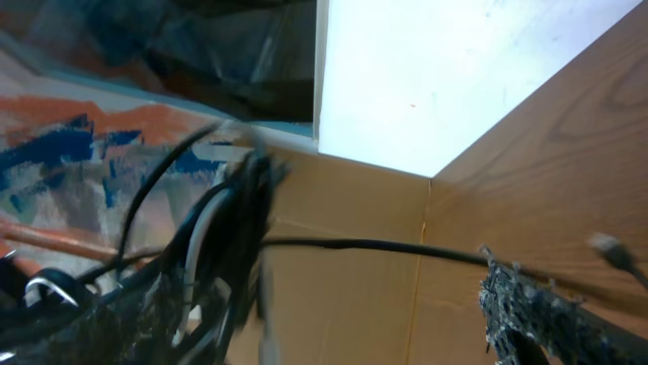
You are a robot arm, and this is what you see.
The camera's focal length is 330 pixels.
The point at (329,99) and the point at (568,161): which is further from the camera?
The point at (329,99).
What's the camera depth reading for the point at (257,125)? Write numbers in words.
Forty inches.
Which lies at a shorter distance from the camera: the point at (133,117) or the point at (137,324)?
The point at (137,324).
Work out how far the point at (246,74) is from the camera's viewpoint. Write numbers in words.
Thirty-two inches.
